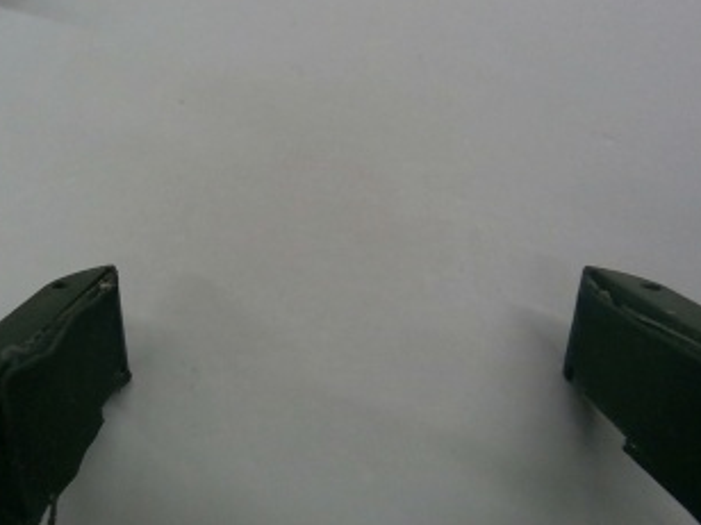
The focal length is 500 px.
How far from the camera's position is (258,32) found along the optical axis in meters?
0.144

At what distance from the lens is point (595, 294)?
3.28 inches

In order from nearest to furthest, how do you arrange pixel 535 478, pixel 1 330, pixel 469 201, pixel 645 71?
pixel 1 330
pixel 535 478
pixel 469 201
pixel 645 71

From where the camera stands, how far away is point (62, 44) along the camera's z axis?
0.136 meters

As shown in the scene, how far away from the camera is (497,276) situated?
0.116 meters

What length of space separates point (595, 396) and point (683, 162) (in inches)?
3.29

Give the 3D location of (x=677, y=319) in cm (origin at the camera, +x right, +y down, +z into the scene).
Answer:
(4.4, 0.8, 7.1)

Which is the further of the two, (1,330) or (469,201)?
(469,201)

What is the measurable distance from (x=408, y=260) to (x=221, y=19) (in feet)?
0.309

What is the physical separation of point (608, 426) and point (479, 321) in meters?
0.031

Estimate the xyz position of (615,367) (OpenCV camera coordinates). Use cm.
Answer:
(4.0, 1.6, 8.0)

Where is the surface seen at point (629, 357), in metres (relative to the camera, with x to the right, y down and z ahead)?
(0.041, 0.014, 0.077)

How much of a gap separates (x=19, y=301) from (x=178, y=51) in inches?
3.23

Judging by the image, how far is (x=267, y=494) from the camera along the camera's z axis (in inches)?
3.57

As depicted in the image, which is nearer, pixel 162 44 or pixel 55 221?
pixel 55 221

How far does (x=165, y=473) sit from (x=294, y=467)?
0.025 meters

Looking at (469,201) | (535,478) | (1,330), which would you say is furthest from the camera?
(469,201)

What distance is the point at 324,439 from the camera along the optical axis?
0.096 metres

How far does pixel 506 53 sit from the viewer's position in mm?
148

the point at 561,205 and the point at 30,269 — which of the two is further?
the point at 561,205

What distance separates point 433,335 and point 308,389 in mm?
29

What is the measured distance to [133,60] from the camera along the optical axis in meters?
0.135

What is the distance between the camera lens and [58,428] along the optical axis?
6.4 centimetres
